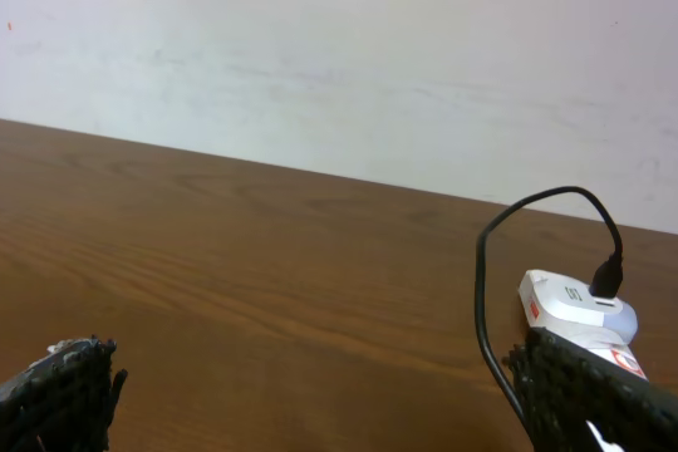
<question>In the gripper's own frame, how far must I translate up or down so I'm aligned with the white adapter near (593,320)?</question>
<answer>down 124 mm</answer>
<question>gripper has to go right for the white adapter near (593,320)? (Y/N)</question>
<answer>Y</answer>
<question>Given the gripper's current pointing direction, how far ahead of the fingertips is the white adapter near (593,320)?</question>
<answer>179 mm</answer>
